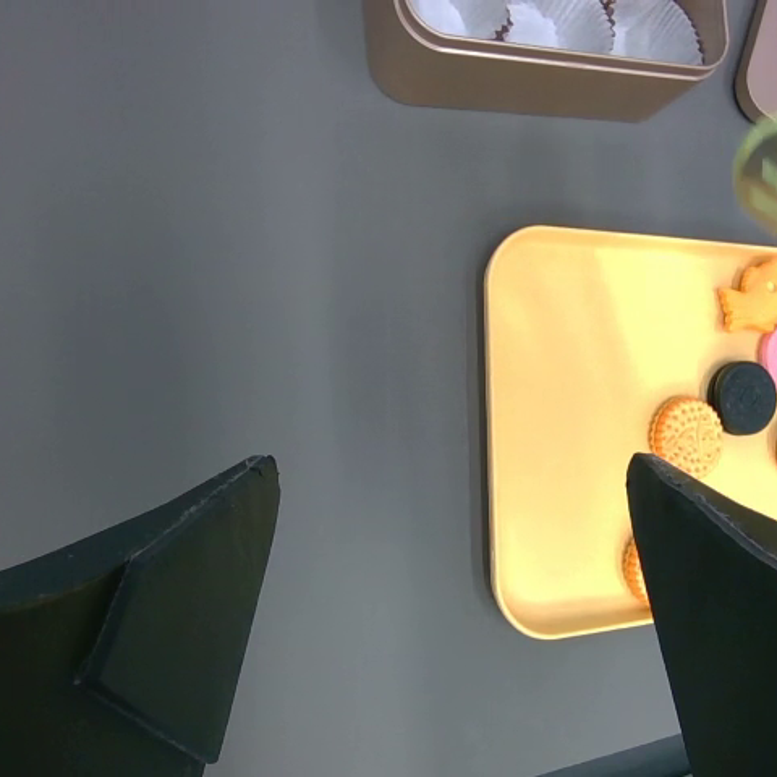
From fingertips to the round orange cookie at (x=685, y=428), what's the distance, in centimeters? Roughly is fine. 26 centimeters
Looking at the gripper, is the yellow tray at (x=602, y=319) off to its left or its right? right
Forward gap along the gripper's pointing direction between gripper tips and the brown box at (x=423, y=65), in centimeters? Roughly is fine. 23 centimeters
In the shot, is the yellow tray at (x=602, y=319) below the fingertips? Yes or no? no
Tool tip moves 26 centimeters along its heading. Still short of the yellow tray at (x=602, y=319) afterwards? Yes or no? no
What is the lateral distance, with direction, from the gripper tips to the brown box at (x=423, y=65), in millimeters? 14 millimeters to the left
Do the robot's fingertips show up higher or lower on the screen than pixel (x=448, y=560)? higher
